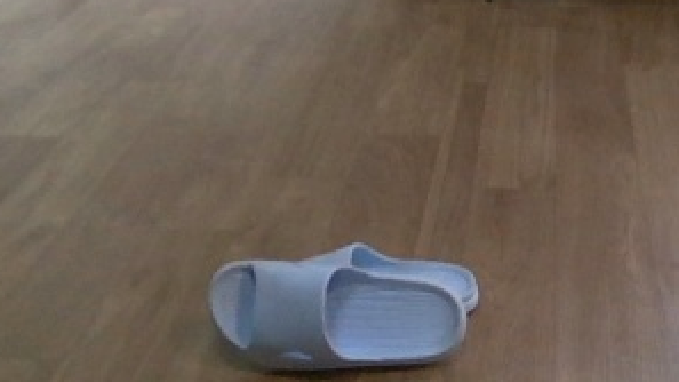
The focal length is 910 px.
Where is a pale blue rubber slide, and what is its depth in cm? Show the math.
Position in the image: (289, 314)
Opposite edges: (213, 315), (465, 315)
Size in the image = 465 − 213 = 252 px
True size ≈ 23.0 cm
Depth = focal length × true size ÷ size in the image = 910 × 23.0 ÷ 252 = 83.1 cm
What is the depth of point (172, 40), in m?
1.59
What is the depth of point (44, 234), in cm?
105.4
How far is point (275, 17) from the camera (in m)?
1.68
